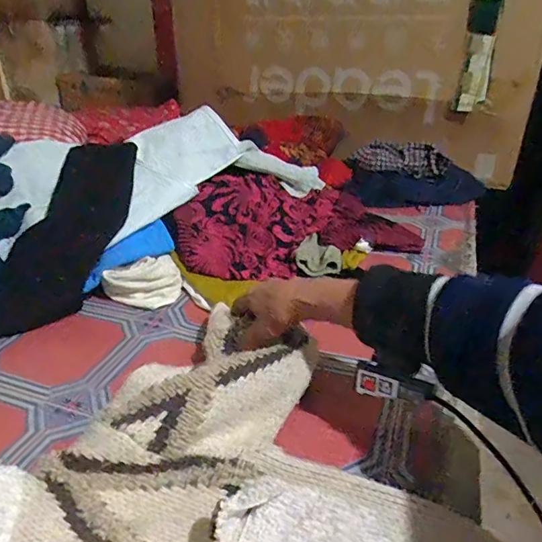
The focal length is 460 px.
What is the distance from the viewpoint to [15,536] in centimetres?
34.8

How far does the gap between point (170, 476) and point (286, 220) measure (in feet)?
1.56

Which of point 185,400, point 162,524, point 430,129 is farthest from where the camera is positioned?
point 430,129

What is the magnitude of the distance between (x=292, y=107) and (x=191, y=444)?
103.0 centimetres

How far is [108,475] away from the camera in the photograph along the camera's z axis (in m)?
0.39

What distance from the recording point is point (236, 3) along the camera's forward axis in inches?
49.36

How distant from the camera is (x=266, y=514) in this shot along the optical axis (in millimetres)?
361

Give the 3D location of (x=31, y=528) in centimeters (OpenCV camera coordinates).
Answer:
(-18.5, 19.9, 35.4)

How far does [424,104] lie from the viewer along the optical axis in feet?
3.78

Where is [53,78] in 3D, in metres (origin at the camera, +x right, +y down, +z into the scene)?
(-0.921, -0.815, 1.970)

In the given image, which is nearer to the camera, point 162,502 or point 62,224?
point 162,502

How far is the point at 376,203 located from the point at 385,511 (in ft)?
2.99

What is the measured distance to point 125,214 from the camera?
0.71 metres

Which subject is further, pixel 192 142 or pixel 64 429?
pixel 192 142

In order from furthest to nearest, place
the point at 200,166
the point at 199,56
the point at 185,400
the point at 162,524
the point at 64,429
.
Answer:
1. the point at 199,56
2. the point at 200,166
3. the point at 64,429
4. the point at 185,400
5. the point at 162,524

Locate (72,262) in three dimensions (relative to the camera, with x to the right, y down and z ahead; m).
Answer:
(-0.296, -0.012, 0.690)

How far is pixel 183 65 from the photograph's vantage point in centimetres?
144.3

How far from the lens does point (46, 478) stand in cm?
39.0

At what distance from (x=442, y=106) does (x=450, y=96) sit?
6.8 cm

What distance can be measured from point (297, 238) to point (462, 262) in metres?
0.29

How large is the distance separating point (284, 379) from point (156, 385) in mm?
121

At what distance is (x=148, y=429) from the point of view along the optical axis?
391 millimetres

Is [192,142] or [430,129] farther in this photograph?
[430,129]
